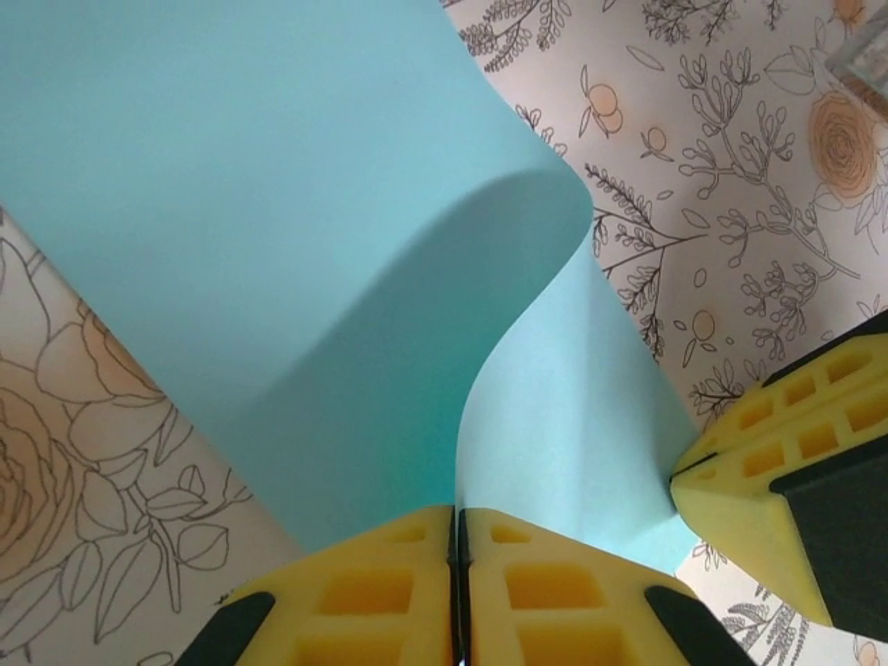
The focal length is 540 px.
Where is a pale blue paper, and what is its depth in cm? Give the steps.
Pixel: (292, 194)
Edges: (123, 342), (460, 44)
Apparent span = √((460 − 123)² + (342 − 44)²) = 450 px
True span ≈ 9.8 cm
Distance = focal length × true span ÷ apparent span = 540 × 9.8 ÷ 450 = 11.8 cm
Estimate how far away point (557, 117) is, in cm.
13.8
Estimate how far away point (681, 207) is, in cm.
15.5
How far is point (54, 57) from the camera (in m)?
0.094
